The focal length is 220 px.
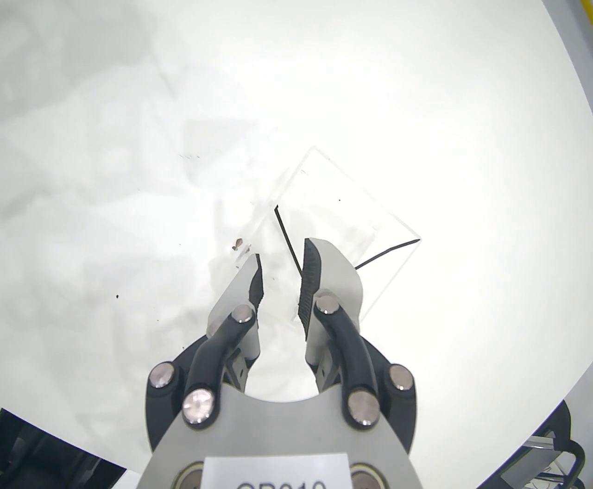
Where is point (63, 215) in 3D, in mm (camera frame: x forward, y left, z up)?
(142, 149, 14)

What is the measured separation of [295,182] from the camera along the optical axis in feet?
0.555

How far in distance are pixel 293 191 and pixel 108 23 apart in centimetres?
15.6

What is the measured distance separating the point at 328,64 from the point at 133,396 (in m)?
0.294

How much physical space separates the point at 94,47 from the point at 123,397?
0.250 meters

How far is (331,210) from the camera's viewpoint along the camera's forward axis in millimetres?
179

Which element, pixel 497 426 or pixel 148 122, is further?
pixel 497 426

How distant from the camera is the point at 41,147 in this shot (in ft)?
0.431

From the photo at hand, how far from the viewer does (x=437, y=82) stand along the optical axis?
0.175 m

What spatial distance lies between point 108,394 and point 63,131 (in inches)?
7.70

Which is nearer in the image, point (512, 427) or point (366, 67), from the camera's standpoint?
point (366, 67)

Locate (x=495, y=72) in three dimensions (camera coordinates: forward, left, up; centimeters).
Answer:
(18.3, -18.0, 14.6)

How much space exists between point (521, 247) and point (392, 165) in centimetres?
18.3

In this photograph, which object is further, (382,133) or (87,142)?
(382,133)

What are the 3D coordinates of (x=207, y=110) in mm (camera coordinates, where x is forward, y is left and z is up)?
(148, 55, 83)

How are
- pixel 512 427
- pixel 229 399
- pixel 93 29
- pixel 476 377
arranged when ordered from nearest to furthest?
pixel 229 399
pixel 93 29
pixel 476 377
pixel 512 427

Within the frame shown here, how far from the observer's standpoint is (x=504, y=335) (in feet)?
0.815

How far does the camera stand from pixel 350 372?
0.213 feet

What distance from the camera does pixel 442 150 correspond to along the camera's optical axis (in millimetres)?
188

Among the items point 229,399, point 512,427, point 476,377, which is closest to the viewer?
point 229,399

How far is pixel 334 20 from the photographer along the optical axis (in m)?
0.151

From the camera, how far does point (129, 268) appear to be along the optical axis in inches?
6.18

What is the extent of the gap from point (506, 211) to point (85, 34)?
365 millimetres
